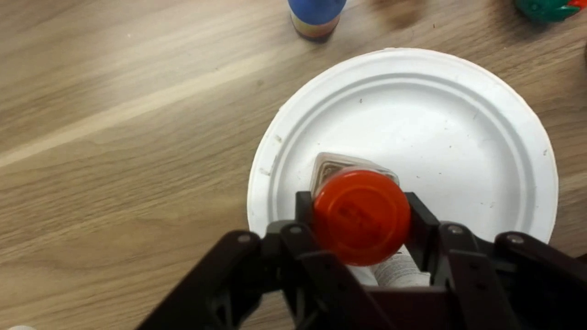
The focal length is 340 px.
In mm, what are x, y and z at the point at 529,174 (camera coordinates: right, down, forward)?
(163, 5, 234)

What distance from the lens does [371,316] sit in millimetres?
75

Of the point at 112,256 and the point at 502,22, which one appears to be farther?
the point at 112,256

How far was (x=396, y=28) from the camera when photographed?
23.9 cm

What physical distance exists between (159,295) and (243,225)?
0.096m

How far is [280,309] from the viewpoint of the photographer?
0.283 m

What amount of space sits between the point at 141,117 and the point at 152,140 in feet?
0.064

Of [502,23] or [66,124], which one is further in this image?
[66,124]

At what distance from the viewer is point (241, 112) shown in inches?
10.00

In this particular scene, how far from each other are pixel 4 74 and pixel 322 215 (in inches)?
10.70

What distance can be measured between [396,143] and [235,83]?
129 millimetres

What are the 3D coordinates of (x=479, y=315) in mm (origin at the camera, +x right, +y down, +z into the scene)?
(42, 33, 76)

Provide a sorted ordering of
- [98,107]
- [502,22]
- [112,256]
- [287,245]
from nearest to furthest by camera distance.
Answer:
[287,245] → [502,22] → [98,107] → [112,256]

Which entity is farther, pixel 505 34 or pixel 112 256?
pixel 112 256

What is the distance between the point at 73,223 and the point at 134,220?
51mm

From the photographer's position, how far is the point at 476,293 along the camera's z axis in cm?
8.5

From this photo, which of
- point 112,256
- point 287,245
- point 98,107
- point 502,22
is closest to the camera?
point 287,245

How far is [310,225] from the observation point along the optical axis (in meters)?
0.134

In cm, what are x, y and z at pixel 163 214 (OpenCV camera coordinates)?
(-10.6, 3.8, 27.1)

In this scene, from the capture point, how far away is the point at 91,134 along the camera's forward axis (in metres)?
0.261

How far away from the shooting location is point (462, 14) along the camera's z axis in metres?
0.236

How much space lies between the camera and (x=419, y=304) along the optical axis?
0.090 metres

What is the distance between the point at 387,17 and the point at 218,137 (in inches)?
5.93
